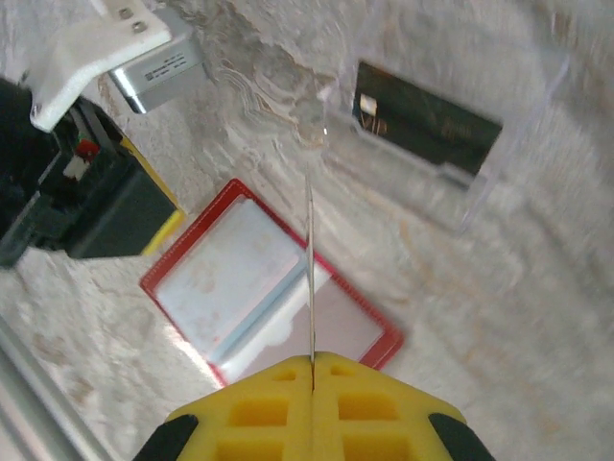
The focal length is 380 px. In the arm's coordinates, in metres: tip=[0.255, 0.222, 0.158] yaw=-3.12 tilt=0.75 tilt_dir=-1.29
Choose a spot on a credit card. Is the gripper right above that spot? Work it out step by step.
Credit card: pixel (318, 328)
Spot straight below the gripper: (365, 351)
Error right in the image ≈ -0.029 m
Error up in the image ≈ 0.014 m
Image right, in the arm's axes = (cos(yaw), sin(yaw)) = (cos(-3.12), sin(-3.12)) = (-1.000, -0.022)
Image up, in the arm's axes = (-sin(yaw), cos(yaw)) = (0.022, -1.000)
Move = error right × image right + error up × image up = -0.029 × (-1.000, -0.022) + 0.014 × (0.022, -1.000) = (0.029, -0.013) m
Goal = tip + move = (0.255, 0.222) + (0.029, -0.013) = (0.284, 0.209) m
Distance to move = √(0.029² + (-0.013)²) = 0.032 m
Lined up (within 0.02 m)? 0.032 ≥ 0.02, so no
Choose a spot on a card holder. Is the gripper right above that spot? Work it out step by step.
Card holder: pixel (259, 274)
Spot straight below the gripper: (365, 351)
Error right in the image ≈ -0.064 m
Error up in the image ≈ 0.048 m
Image right, in the arm's axes = (cos(yaw), sin(yaw)) = (cos(-3.12), sin(-3.12)) = (-1.000, -0.022)
Image up, in the arm's axes = (-sin(yaw), cos(yaw)) = (0.022, -1.000)
Move = error right × image right + error up × image up = -0.064 × (-1.000, -0.022) + 0.048 × (0.022, -1.000) = (0.065, -0.047) m
Goal = tip + move = (0.255, 0.222) + (0.065, -0.047) = (0.320, 0.175) m
Distance to move = √(0.065² + (-0.047)²) = 0.080 m
Lined up (within 0.02 m)? 0.080 ≥ 0.02, so no
